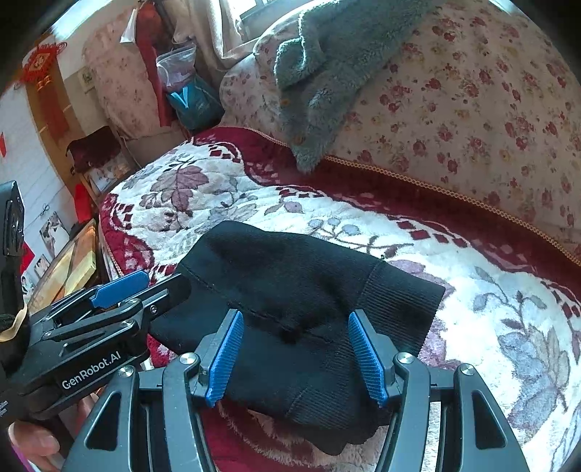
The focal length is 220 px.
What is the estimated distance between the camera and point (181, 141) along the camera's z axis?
41.60 inches

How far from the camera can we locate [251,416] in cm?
15.9

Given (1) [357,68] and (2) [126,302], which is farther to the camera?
(1) [357,68]

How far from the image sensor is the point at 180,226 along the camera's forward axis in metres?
0.447

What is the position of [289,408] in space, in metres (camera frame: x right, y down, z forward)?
(-0.001, 0.090, 0.112)

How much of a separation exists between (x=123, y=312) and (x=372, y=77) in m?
0.528

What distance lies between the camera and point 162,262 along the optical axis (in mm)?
373

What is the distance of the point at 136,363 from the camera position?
3.09 inches

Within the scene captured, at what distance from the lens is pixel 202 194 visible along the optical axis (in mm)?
476

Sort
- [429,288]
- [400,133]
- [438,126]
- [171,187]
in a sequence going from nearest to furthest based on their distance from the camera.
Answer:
[429,288]
[438,126]
[400,133]
[171,187]

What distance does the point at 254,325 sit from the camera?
0.557 feet

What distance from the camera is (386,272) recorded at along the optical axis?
13.9 cm

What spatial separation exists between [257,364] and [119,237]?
18.20 inches

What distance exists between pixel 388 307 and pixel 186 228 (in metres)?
0.436

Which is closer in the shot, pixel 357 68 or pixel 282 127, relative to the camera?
pixel 357 68

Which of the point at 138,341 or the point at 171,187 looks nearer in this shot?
the point at 138,341

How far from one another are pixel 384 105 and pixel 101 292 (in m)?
0.506

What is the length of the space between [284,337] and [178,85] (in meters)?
0.992

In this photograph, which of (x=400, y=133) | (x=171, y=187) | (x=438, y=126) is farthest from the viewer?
(x=171, y=187)

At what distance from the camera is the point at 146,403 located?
0.197ft

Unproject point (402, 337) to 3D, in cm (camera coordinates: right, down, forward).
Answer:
(6.5, 4.7, 11.5)

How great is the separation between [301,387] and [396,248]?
20.6 centimetres

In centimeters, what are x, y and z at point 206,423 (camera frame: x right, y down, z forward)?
(-8.2, 16.1, 16.2)
